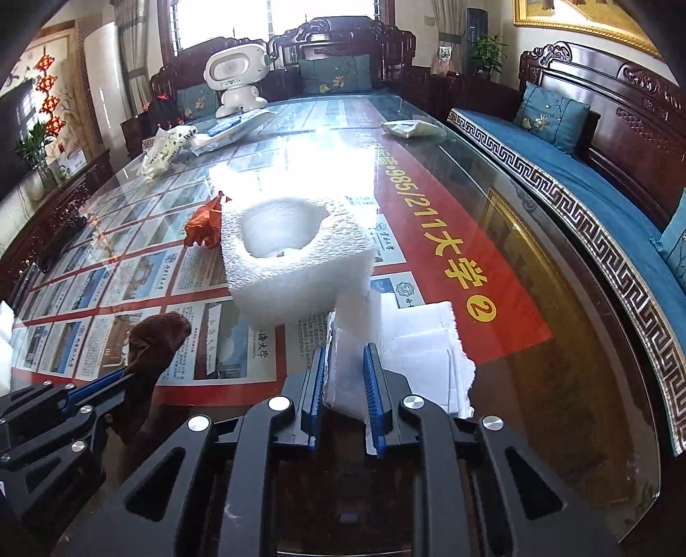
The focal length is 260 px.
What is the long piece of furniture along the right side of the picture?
A carved dark wooden sofa with blue cushions
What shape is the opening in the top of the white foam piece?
The opening is roughly round.
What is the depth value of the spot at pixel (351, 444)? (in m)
roughly 0.12 m
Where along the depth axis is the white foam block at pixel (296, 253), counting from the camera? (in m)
roughly 0.14 m
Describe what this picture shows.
Dark robot grippers reach over a glossy table in a living room, with one holding white paper near a foam block, and carved wooden sofas stand around the table.
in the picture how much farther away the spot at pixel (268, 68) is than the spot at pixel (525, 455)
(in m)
roughly 0.67 m
